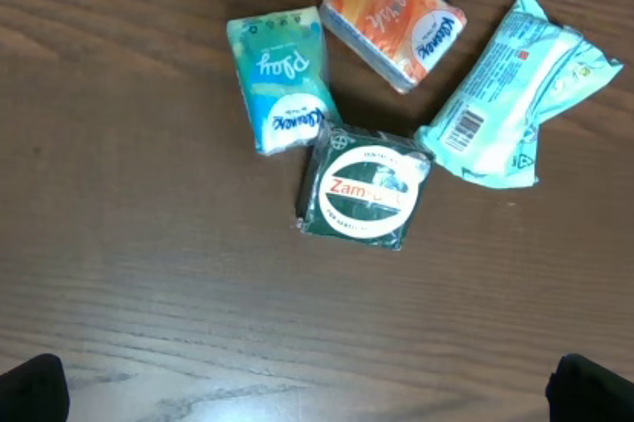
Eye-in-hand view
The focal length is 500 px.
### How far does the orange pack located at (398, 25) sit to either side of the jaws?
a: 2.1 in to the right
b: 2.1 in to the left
a

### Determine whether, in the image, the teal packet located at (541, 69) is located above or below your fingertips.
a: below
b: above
b

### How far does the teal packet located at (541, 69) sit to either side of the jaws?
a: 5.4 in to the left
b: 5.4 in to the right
b

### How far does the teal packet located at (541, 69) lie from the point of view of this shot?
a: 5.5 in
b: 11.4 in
b

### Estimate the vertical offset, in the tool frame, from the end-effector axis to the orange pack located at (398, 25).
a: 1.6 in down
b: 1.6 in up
b

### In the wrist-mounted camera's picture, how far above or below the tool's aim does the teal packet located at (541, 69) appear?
0.7 in up.

